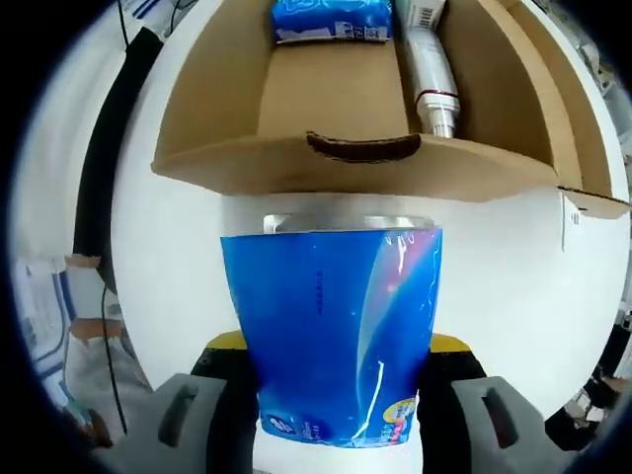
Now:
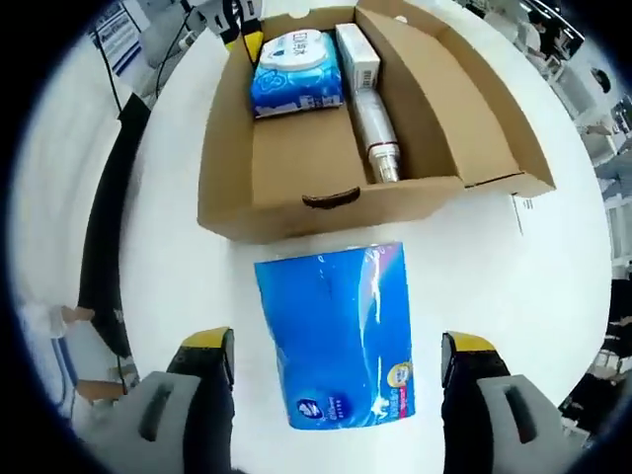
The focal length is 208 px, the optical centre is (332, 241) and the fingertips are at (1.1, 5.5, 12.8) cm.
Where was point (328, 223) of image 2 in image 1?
[351, 181]
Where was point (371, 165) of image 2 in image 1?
[420, 117]
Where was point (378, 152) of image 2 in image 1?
[432, 102]
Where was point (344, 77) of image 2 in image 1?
[395, 11]
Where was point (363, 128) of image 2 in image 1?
[415, 70]
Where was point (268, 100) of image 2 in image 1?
[293, 22]
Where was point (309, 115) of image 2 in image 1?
[345, 46]
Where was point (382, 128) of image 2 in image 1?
[440, 75]
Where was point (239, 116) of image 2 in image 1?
[253, 37]
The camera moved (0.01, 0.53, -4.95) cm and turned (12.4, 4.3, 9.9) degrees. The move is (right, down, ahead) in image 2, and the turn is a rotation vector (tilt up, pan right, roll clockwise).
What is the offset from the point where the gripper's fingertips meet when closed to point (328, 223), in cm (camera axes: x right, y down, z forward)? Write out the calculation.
Same point in image 1: (351, 181)
Lens distortion: small
Corrected for the turn = (351, 181) rotated by (-12.4, -4.3, -9.9) degrees = (329, 227)
Disparity in y = 227 − 223 = 4 px, too small to triangulate
Depth ≈ 15.1 cm
Right of the camera = (x − centre x) × depth ÷ focal length = (328 − 332) × 15.1 ÷ 208 = -0.3 cm
Down from the camera = (y − centre y) × depth ÷ focal length = (223 − 241) × 15.1 ÷ 208 = -1.3 cm
Offset = (right, down, depth) − fingertips = (-0.3, -1.3, 15.1) − (1.1, 5.5, 12.8) = (-1.4, -6.8, 2.3) cm
Would closing now pinch that exact spot? no
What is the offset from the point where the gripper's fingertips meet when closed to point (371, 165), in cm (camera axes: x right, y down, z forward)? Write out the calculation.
Same point in image 1: (420, 117)
Lens distortion: too large to triangulate
Depth ≈ 17.8 cm
Right of the camera ≈ 3.6 cm
Down from the camera ≈ -6.9 cm
Offset = (right, down, depth) − fingertips = (3.6, -6.9, 17.8) − (1.1, 5.5, 12.8) = (2.5, -12.4, 5.0) cm
Would closing now pinch that exact spot? no
